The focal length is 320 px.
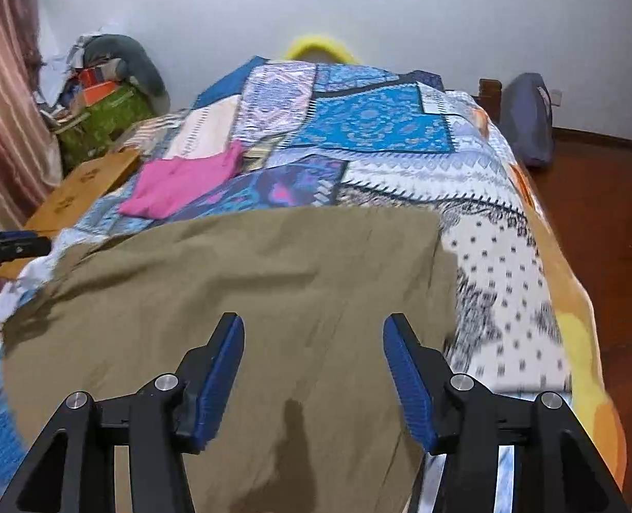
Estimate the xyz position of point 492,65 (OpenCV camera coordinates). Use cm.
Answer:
(85.6, -90.9, 115.5)

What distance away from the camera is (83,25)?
3.783 ft

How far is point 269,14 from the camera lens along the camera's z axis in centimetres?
116.0

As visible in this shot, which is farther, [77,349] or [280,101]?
[280,101]

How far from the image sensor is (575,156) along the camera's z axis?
1.211 metres

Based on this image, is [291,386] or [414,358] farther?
[291,386]

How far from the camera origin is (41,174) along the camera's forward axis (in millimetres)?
1219

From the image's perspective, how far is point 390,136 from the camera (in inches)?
17.54

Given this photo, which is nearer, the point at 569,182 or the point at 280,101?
the point at 280,101

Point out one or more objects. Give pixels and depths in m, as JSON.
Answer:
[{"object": "bed", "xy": [500, 190], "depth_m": 0.327}, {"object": "khaki pants", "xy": [228, 273], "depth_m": 0.221}]

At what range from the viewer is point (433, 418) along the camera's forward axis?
2.60 inches

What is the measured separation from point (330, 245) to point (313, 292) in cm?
4.6

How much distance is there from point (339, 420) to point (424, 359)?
0.360 ft

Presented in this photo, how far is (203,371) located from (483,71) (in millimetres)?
1674

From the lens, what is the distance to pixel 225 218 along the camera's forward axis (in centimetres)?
28.8

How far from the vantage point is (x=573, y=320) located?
0.222 metres

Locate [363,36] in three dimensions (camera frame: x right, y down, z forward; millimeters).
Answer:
(225, -1007, 1194)

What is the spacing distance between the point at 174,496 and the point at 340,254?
21.7cm
